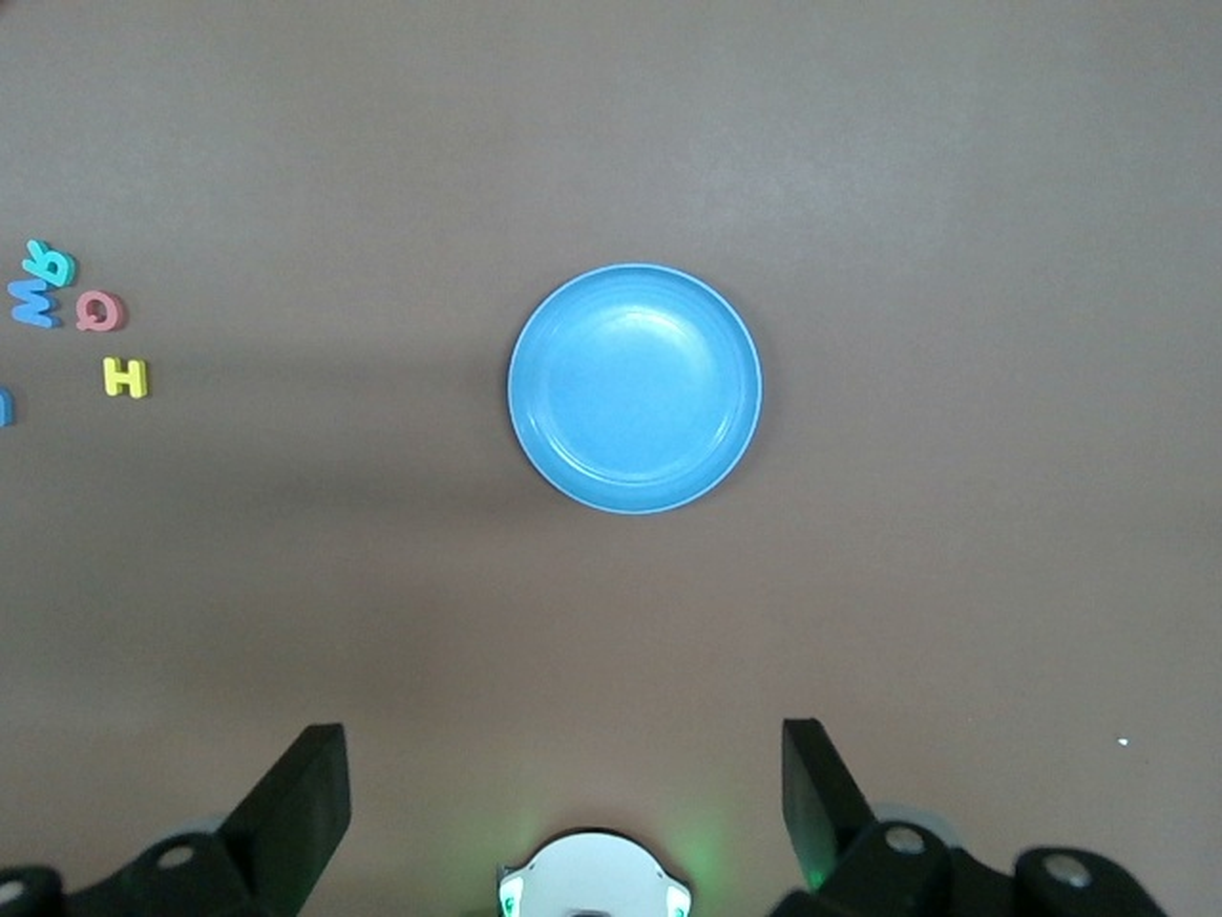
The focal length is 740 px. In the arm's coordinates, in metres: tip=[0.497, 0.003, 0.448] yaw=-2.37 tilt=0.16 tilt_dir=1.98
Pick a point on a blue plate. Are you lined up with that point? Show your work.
Blue plate: at (634, 367)
Spot straight below the gripper: (626, 392)
Gap right in the image: about 0.007 m
Gap up in the image: about 0.020 m
Image right, in the arm's axes = (cos(yaw), sin(yaw)) = (cos(-2.37), sin(-2.37)) = (-0.717, -0.697)
Image up, in the arm's axes = (-sin(yaw), cos(yaw)) = (0.697, -0.717)
Move = gap right * image right + gap up * image up = 0.007 * (-0.717, -0.697) + 0.020 * (0.697, -0.717) = (0.009, -0.019) m
Goal = tip + move = (0.497, 0.003) + (0.009, -0.019) = (0.506, -0.016) m
Distance to move = sqrt(0.009^2 + (-0.019)^2) = 0.021 m
Lined up (within 0.02 m)? 0.021 >= 0.02, so no
